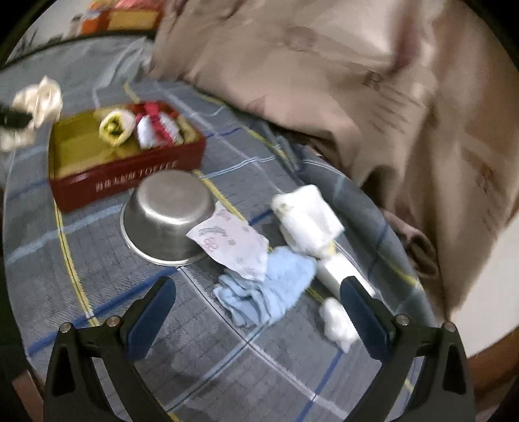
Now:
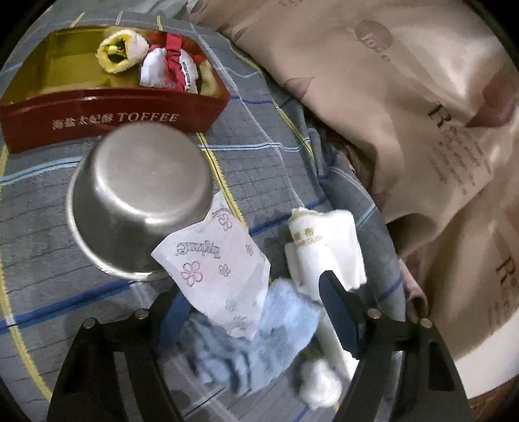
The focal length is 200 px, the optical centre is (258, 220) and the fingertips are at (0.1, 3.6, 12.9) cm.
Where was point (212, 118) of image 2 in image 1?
[200, 156]
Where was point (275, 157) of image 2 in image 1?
[254, 169]
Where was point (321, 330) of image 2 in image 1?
[321, 274]
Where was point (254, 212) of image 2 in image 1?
[248, 210]
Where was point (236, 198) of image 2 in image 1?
[233, 204]
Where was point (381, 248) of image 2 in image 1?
[359, 205]
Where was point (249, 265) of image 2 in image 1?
[248, 238]
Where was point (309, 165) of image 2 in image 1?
[285, 165]
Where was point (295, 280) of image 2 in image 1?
[290, 245]
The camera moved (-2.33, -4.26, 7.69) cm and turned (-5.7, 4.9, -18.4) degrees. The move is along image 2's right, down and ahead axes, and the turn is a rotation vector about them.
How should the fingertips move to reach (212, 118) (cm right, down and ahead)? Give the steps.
Same point in image 1: (200, 156)
Lens distortion: too large to triangulate
Depth by eye ≈ 19.6 cm
Right of the camera ≈ -5.0 cm
Down from the camera ≈ -11.3 cm
From the fingertips = (right, down, depth) − fingertips = (-5.0, -11.3, 19.6) − (0.1, 3.6, 12.9) = (-5.1, -14.9, 6.7) cm
Between the fingers? no
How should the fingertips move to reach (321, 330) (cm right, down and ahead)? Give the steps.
Same point in image 1: (321, 274)
Lens distortion: too large to triangulate
Depth by eye ≈ 15.6 cm
Right of the camera ≈ 5.8 cm
Down from the camera ≈ 10.0 cm
From the fingertips = (right, down, depth) − fingertips = (5.8, 10.0, 15.6) − (0.1, 3.6, 12.9) = (5.7, 6.4, 2.7) cm
Between the fingers? no
